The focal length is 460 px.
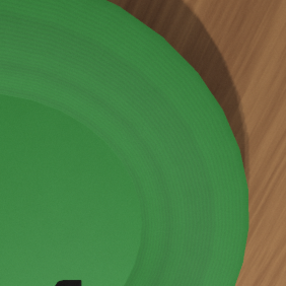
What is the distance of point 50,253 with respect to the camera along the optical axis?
8.92 inches

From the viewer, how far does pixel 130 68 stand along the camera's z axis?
0.629 feet

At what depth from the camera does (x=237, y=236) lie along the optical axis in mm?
225

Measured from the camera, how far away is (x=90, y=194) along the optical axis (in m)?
0.219

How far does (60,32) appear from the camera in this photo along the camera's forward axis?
18.3 cm

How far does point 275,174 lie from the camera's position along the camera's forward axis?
237 mm

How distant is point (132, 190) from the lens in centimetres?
22.2

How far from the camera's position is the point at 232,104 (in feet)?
0.721
